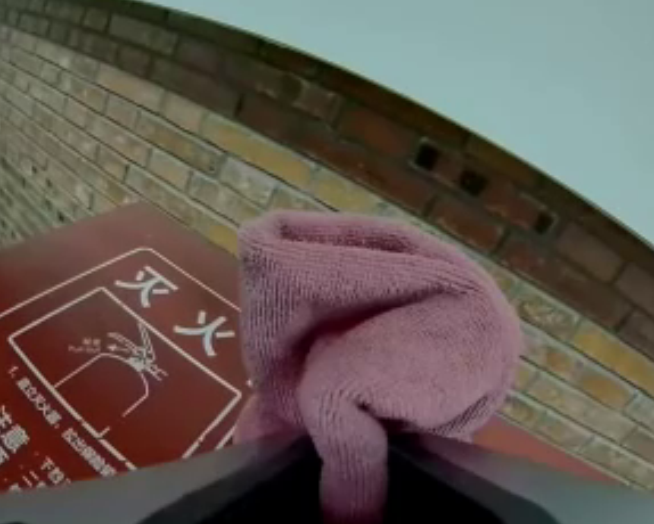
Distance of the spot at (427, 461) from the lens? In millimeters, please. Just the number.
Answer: 75
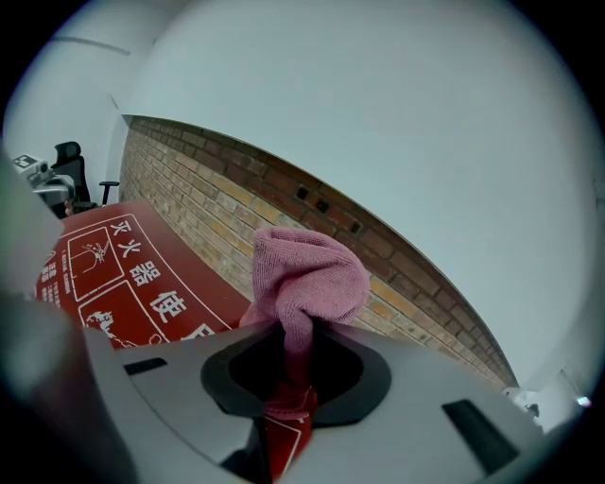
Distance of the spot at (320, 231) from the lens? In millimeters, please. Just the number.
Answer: 448
